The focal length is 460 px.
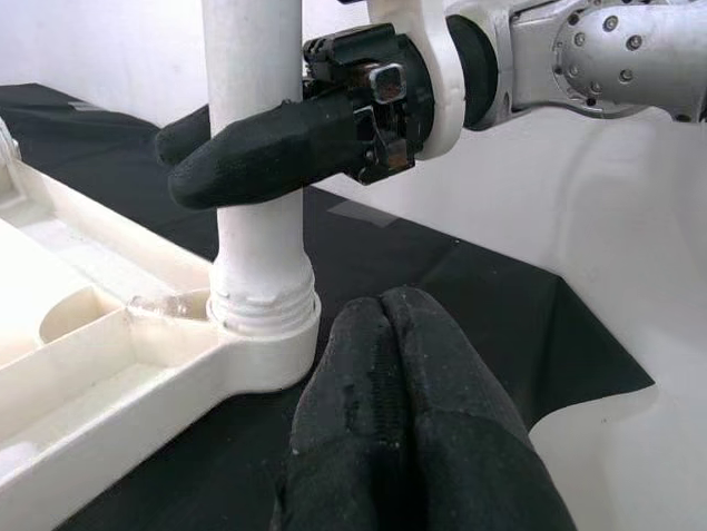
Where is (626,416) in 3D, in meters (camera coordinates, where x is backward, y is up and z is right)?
(-0.403, -0.136, 0.244)

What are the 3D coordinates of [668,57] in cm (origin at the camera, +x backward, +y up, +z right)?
(-17.0, 7.9, 11.9)

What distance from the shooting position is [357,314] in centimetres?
8.3

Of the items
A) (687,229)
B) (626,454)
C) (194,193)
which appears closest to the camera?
(194,193)

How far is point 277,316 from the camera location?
0.739 feet

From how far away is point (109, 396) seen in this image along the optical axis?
0.222 meters

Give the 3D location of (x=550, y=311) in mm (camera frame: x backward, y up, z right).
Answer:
(-379, -38, 165)

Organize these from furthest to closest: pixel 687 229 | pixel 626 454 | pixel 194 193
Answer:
1. pixel 626 454
2. pixel 687 229
3. pixel 194 193

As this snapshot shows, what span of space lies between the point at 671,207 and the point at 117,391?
1.226 ft

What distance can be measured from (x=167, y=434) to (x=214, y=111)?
0.146 meters

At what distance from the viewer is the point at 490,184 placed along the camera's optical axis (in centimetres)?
39.4

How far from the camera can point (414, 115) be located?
0.179 meters

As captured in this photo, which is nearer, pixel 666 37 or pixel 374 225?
pixel 666 37

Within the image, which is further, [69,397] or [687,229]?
[687,229]

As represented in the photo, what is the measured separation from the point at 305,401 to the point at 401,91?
0.449 feet

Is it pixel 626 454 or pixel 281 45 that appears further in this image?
pixel 626 454

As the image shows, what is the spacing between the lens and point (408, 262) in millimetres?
396

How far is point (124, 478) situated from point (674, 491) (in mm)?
455

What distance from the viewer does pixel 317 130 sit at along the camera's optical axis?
0.164 meters

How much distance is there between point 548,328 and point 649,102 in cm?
22.0

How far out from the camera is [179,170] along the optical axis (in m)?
0.161

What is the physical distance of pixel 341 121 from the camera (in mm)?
167

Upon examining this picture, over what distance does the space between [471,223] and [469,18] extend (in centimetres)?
24.5
